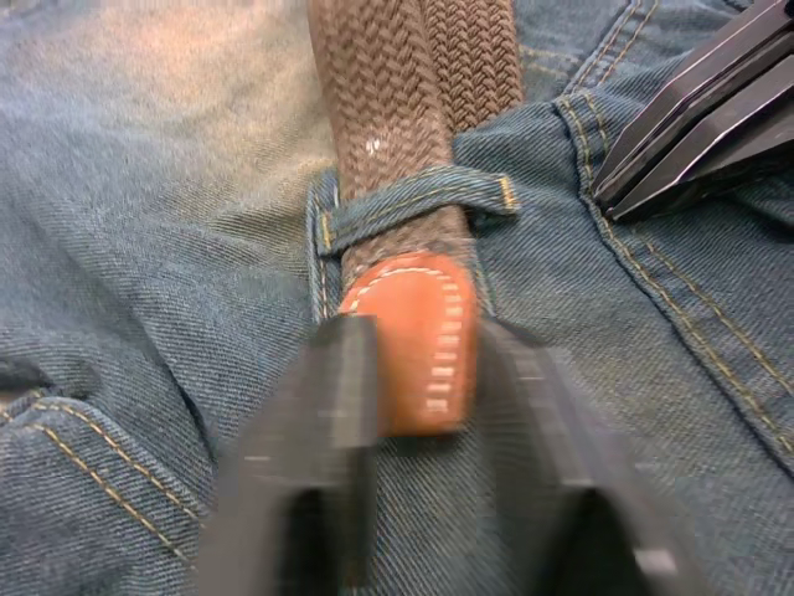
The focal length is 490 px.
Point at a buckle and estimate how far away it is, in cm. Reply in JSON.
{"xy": [715, 130], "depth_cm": 10.5}
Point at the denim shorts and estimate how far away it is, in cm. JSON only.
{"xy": [171, 273], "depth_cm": 12.9}
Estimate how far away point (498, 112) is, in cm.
13.5
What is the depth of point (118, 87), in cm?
18.0
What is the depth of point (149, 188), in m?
0.147
